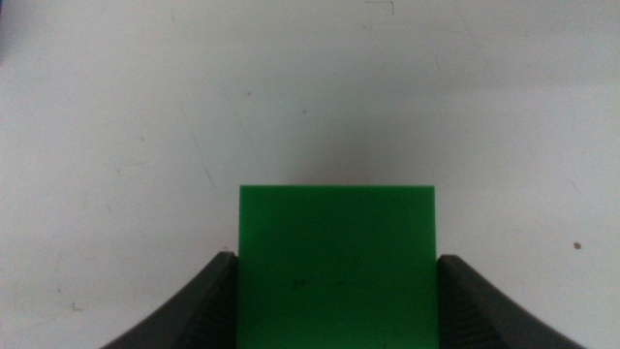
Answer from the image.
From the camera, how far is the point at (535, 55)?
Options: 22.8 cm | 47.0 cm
22.8 cm

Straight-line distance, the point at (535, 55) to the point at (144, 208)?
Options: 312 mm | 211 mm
211 mm

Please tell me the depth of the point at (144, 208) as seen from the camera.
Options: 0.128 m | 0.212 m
0.212 m

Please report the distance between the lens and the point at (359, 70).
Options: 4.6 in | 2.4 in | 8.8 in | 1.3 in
8.8 in

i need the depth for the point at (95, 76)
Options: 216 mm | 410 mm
216 mm

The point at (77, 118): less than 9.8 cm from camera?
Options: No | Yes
No

